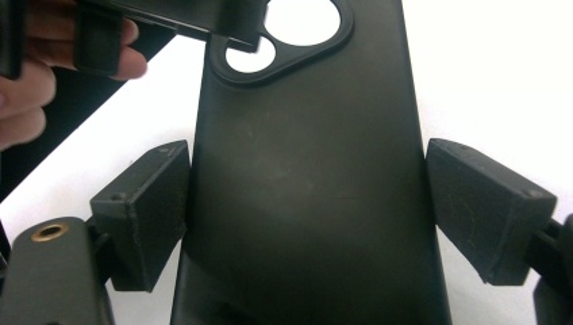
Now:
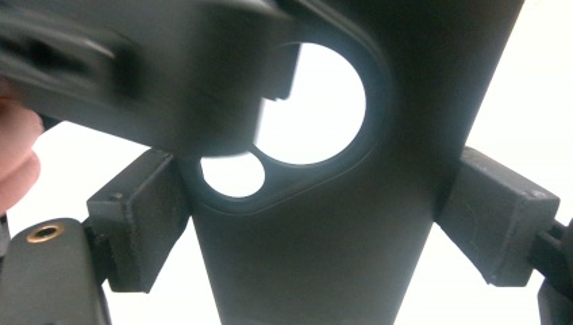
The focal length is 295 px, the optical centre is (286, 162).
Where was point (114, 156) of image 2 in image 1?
[108, 166]
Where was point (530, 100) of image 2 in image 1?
out of view
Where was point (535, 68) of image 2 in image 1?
out of view
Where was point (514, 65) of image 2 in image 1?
out of view
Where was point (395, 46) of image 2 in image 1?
out of view
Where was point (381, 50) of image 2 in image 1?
out of view
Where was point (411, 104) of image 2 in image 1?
out of view
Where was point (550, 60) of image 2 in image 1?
out of view
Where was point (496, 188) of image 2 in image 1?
on the gripper
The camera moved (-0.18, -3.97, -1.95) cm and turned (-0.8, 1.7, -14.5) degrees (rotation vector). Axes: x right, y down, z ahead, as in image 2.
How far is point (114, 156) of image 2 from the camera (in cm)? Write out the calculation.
In image 1: (108, 166)
Lens distortion: small
Corrected for the turn = (108, 166) rotated by (0.8, -1.7, 14.5) degrees = (101, 115)
Shift in y = 115 − 156 = -41 px
Pixels from centre = 115 − 162 = -47 px
Depth = (focal length × move down − pixels from centre × move ahead) ÷ shift = (295 × (-3.97) − (-47) × (-1.95)) ÷ (-41) = (-1171.15 − 91.65) ÷ (-41) = -1262.8 ÷ (-41) = 30.8 cm
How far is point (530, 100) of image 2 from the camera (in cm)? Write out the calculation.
In image 1: out of view, so can't triangulate
Depth by eye ≈ 24.4 cm
